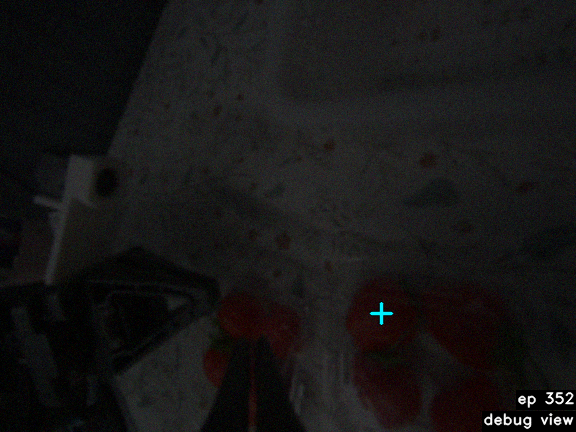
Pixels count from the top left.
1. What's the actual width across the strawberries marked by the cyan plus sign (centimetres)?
Approximately 4.1 cm.
